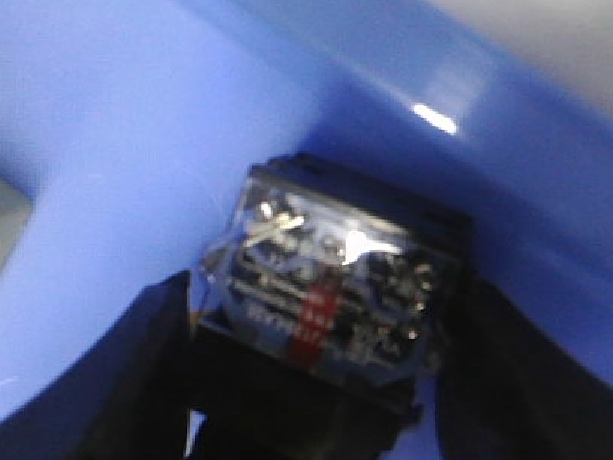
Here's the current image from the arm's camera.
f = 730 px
pixel of the flat blue plastic tray:
x=132, y=107
